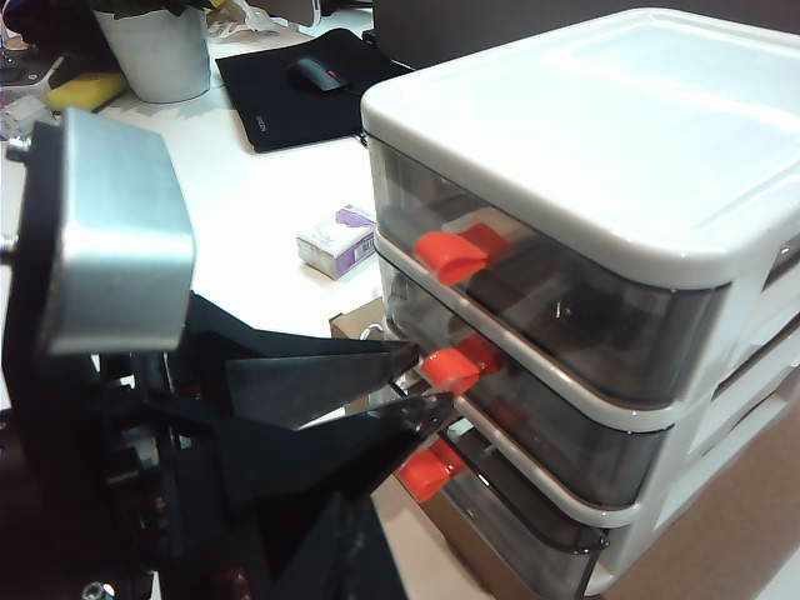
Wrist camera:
- Any idea how wide the red handle is?
(A) 0.4 centimetres (B) 1.8 centimetres (C) 0.8 centimetres (D) 4.0 centimetres
- B
- Camera-to-red handle range?
(A) 20.0 centimetres (B) 14.1 centimetres (C) 9.9 centimetres
- A
